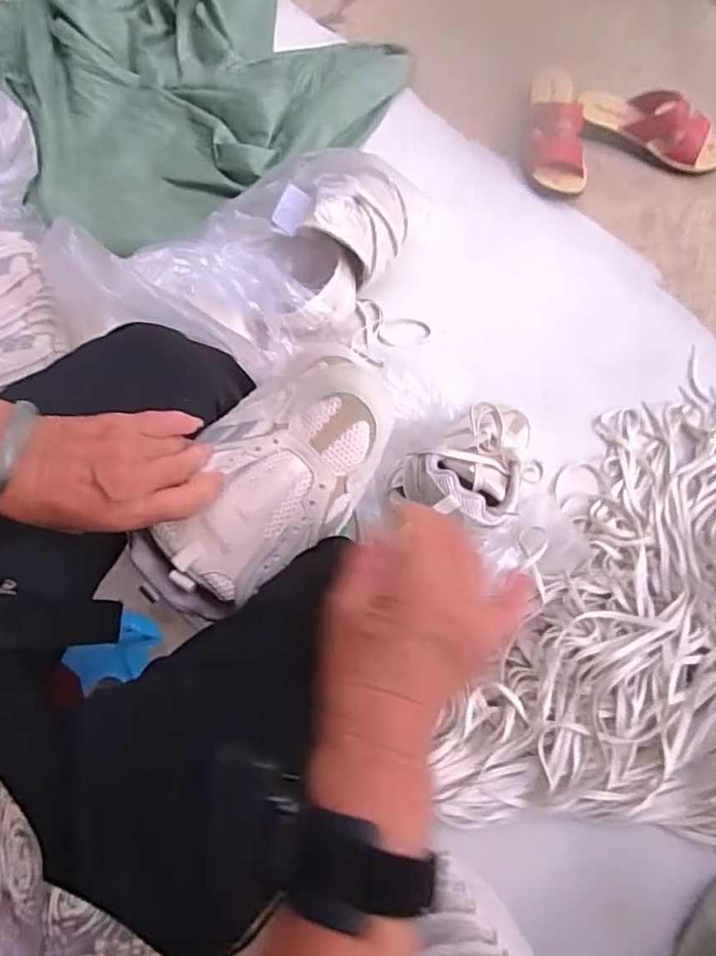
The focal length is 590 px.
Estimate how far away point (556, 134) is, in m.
0.851
